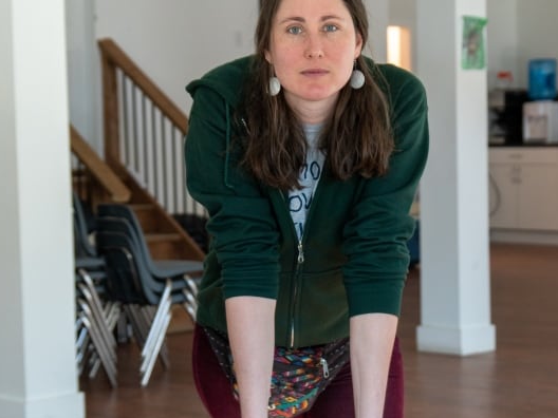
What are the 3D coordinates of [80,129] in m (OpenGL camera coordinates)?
(-1.52, 0.61, -9.80)

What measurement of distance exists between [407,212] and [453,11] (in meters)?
4.95

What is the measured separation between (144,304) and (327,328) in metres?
4.32

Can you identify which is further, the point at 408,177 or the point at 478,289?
the point at 478,289

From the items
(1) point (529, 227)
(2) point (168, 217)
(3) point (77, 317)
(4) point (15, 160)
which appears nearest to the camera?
(4) point (15, 160)

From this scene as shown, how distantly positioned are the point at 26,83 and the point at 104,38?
15.0 ft

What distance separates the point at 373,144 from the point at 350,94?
0.10 meters

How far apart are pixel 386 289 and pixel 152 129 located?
298 inches

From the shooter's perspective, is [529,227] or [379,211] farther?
[529,227]

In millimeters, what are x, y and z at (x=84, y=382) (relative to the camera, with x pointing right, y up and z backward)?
(-984, -878, -6467)

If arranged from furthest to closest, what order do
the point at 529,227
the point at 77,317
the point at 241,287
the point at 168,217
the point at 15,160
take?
the point at 529,227 → the point at 168,217 → the point at 77,317 → the point at 15,160 → the point at 241,287

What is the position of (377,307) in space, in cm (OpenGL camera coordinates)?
(16, -16, -201)

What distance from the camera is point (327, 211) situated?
209 centimetres

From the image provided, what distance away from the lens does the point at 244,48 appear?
10847 millimetres

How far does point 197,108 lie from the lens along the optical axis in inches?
80.7

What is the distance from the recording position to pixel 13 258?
17.3 ft

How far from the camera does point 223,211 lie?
2023 mm

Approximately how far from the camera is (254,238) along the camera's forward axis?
2.03 m

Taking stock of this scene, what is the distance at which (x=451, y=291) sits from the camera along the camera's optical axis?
698 centimetres

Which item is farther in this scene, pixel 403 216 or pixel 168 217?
pixel 168 217

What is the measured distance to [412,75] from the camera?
2.12 metres

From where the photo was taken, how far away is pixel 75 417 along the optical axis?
5.39 meters

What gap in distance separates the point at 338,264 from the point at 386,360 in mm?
219
